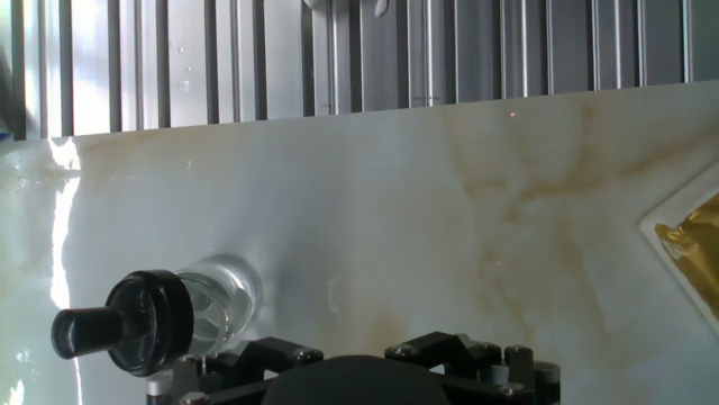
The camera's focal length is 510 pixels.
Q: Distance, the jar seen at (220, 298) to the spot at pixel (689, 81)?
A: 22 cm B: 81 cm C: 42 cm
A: C
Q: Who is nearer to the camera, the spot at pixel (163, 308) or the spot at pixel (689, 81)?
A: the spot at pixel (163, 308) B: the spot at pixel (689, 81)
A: A
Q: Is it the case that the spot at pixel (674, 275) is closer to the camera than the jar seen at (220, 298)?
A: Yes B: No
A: B
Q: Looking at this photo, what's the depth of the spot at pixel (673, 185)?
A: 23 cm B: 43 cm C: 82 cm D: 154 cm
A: B
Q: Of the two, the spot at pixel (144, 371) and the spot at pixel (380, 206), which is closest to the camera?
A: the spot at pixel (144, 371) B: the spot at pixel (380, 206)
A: A
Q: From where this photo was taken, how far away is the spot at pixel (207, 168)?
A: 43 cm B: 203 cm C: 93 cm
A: A
